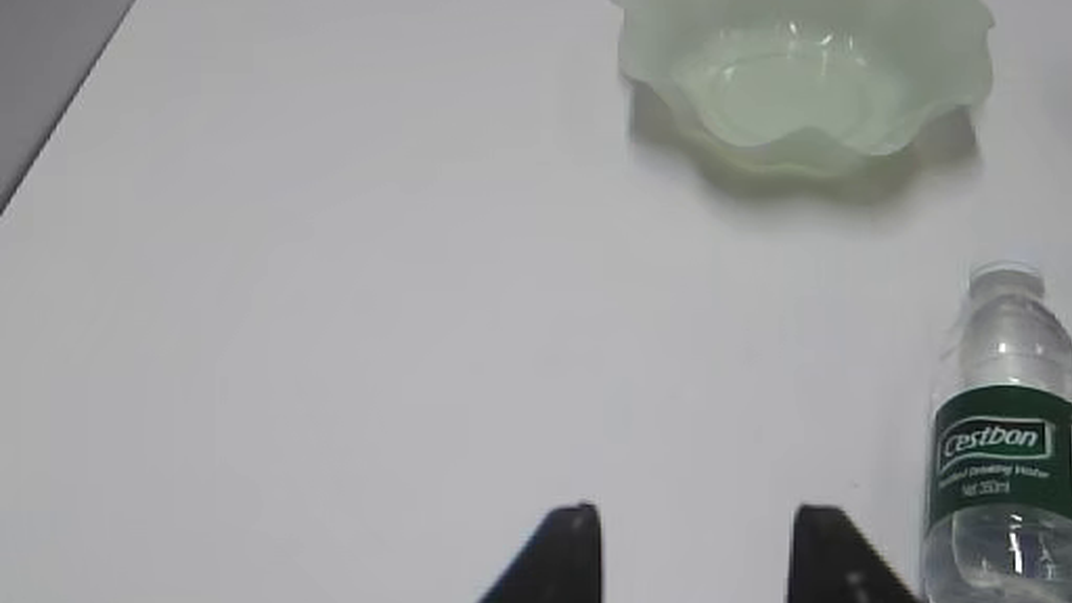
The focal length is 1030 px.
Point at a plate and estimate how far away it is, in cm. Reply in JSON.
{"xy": [805, 40], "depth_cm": 64.3}
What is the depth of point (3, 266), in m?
0.494
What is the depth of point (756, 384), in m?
0.455
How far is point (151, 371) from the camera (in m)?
0.452
